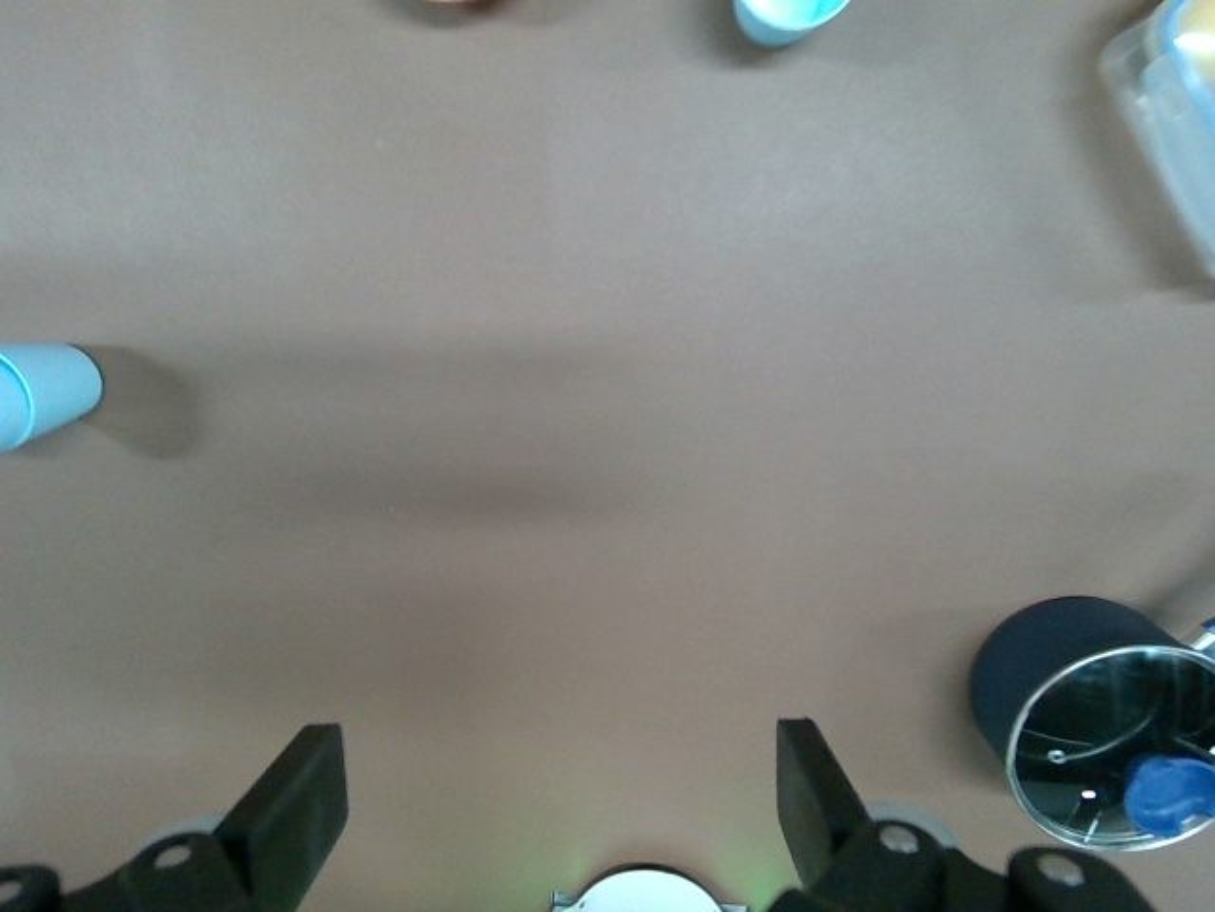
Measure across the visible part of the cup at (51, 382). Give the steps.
Actual span ≈ 6.4 cm
Endpoints: (51, 344), (51, 430)
Span in pixels = 430 − 344 = 86 px
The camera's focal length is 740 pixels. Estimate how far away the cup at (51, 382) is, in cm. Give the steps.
Distance from the camera = focal length × actual span / span in pixels = 740 × 6.4 / 86 = 55.1 cm
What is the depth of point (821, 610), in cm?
59.5
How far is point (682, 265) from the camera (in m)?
0.53
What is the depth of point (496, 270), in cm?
53.8
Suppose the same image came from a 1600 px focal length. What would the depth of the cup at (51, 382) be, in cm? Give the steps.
Distance from the camera = focal length × actual span / span in pixels = 1600 × 6.4 / 86 = 119.1 cm
